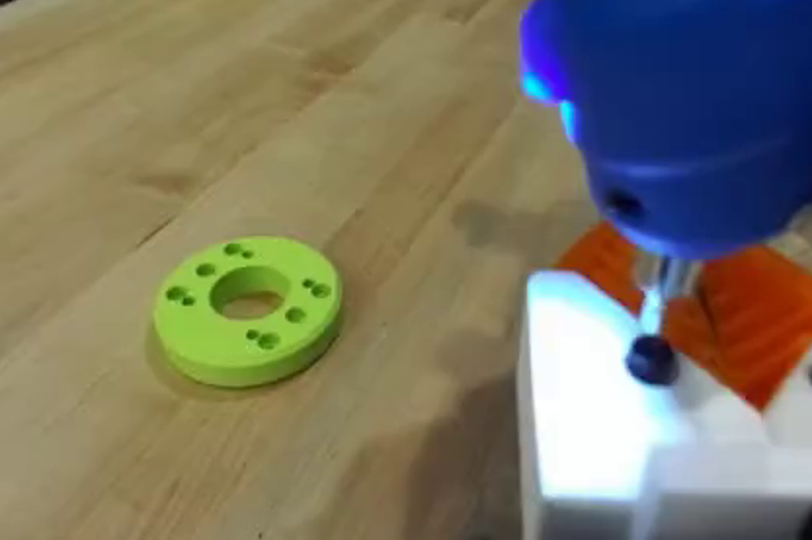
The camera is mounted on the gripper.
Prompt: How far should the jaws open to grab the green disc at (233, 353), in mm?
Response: 86 millimetres

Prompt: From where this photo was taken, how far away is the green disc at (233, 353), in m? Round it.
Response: 0.32 metres

